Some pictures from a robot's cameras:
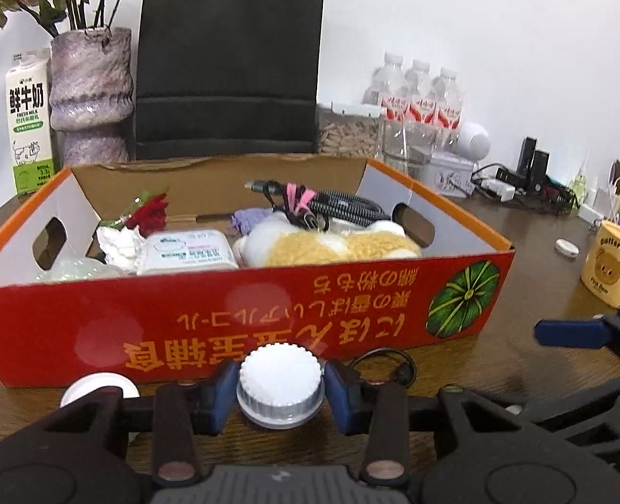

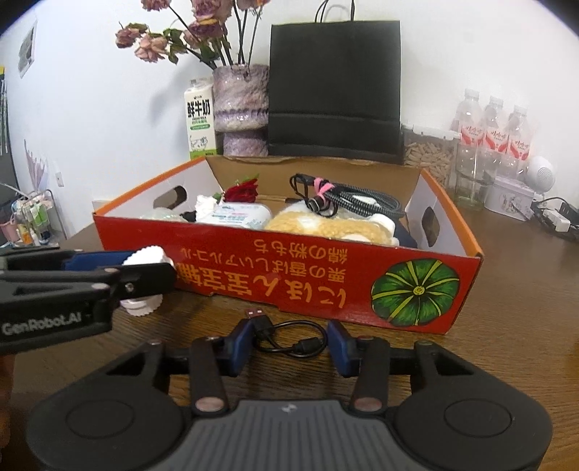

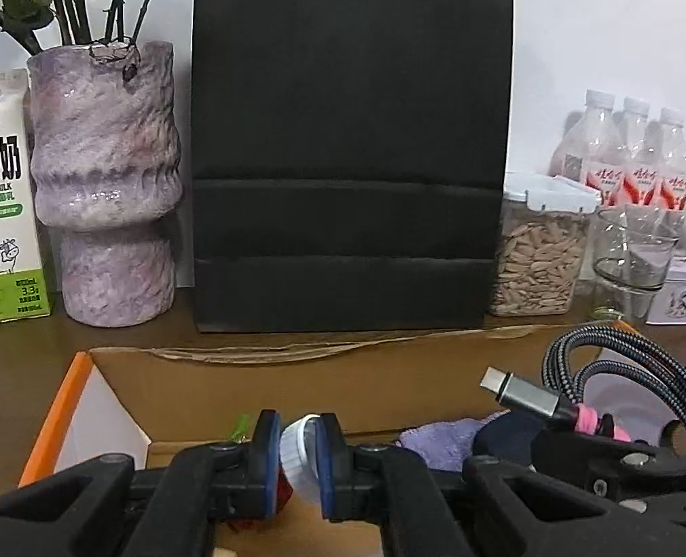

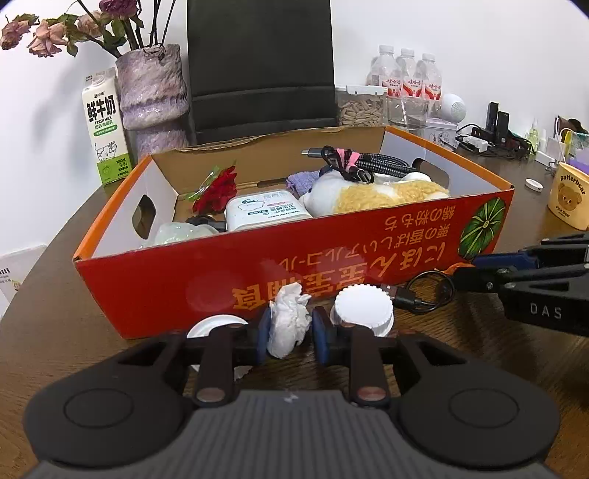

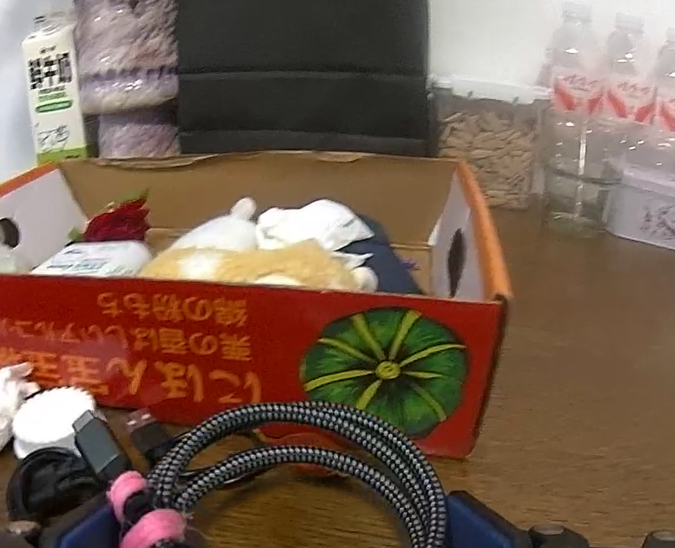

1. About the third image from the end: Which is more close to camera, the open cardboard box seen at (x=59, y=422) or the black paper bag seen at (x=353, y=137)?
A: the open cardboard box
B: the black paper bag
A
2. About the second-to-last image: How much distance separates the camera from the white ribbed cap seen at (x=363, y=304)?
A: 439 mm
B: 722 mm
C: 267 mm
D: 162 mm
D
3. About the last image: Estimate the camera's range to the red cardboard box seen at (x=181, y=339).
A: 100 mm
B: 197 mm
B
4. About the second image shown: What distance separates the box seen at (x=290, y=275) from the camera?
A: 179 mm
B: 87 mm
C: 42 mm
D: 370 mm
A
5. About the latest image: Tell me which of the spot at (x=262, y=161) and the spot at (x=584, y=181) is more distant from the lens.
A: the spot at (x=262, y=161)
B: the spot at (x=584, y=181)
B
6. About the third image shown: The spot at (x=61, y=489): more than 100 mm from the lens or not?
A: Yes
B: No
B
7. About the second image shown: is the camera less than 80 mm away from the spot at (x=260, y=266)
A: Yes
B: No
B
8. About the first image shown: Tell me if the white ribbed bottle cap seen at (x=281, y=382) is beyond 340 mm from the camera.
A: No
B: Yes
A
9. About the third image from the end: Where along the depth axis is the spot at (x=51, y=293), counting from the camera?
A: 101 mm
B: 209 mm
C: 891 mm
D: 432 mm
D
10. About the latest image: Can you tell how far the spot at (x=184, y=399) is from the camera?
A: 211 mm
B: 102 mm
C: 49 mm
A
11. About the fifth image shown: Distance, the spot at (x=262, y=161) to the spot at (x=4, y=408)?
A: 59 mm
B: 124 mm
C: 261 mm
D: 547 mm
C
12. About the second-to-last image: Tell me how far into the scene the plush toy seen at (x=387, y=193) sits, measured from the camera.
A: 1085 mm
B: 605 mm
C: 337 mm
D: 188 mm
D
